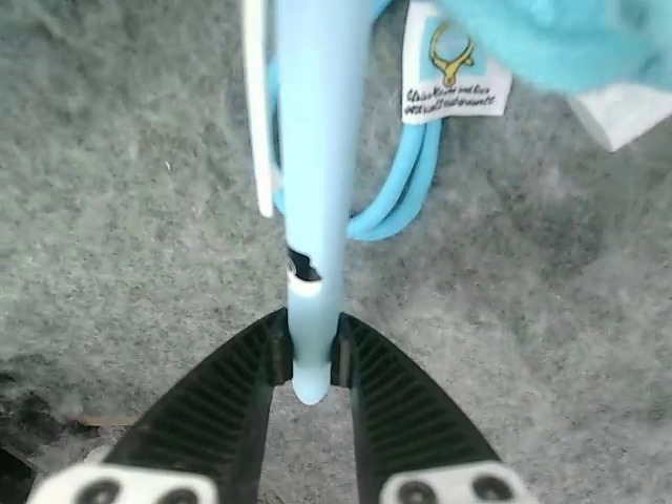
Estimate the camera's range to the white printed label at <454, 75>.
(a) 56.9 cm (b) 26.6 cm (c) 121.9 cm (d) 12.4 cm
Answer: d
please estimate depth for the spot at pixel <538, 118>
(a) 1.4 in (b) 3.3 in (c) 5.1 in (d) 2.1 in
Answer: c
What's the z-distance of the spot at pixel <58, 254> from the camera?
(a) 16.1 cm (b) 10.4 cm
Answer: a
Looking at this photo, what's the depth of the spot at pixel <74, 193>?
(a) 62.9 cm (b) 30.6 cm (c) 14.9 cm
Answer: c
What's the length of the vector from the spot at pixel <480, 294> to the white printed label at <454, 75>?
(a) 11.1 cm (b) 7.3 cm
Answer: b
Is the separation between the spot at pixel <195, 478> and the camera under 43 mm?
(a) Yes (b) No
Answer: b
